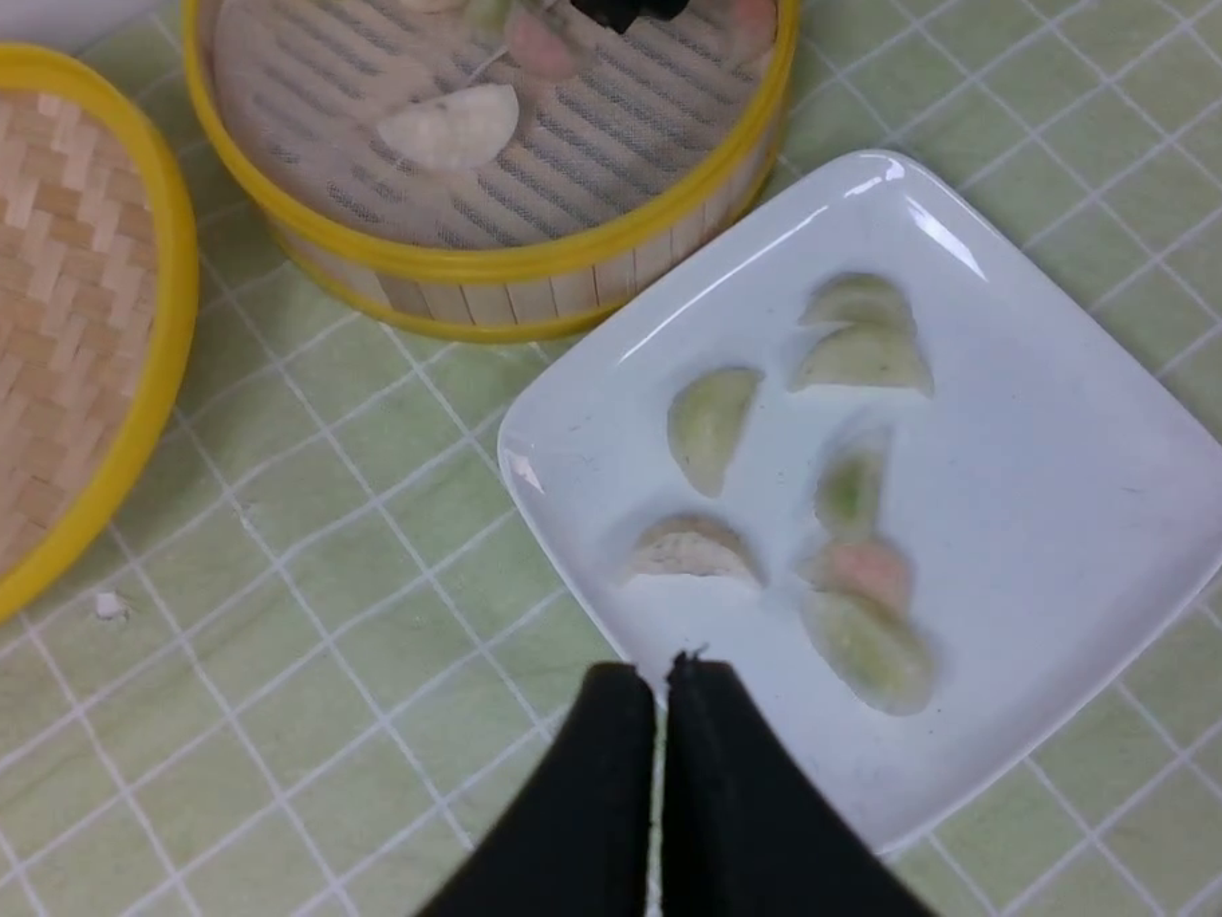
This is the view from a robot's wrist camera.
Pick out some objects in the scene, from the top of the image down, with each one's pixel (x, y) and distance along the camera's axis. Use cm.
white dumpling: [468, 129], 50.7 cm
white dumpling: [860, 298], 50.5 cm
white dumpling: [860, 354], 49.3 cm
white dumpling: [706, 420], 48.9 cm
white dumpling: [850, 488], 49.2 cm
white dumpling: [681, 544], 47.0 cm
white dumpling: [882, 660], 45.1 cm

